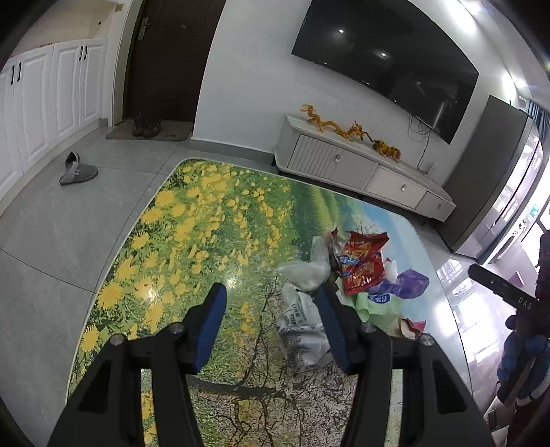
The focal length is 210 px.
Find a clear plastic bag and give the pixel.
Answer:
(306,272)

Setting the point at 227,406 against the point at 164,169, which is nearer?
the point at 227,406

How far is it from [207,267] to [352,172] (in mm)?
1252

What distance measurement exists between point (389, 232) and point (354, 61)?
3.970 ft

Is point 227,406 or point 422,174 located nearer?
point 227,406

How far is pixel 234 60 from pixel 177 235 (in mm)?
1280

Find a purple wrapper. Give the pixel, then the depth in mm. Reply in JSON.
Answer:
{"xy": [409, 284], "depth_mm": 209}

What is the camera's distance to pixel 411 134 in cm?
132.4

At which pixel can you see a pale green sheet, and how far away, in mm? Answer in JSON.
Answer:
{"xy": [371, 309], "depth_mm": 210}

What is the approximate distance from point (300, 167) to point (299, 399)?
47.41 inches

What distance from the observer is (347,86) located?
109.6 centimetres

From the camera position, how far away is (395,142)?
1.383 metres

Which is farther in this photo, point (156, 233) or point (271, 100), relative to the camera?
point (271, 100)

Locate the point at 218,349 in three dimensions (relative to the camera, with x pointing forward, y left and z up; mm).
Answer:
(172, 50, -111)

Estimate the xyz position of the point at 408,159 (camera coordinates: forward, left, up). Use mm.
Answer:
(1488, -1189, 637)

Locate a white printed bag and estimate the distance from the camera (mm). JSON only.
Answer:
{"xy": [303, 330], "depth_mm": 172}

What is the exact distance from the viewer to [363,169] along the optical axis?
1242 millimetres

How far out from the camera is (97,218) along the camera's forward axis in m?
0.727

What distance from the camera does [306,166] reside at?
1.215 metres

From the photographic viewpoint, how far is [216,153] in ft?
4.627

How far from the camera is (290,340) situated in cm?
16.9

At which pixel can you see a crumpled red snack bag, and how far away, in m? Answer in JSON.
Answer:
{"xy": [361, 265], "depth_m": 0.237}
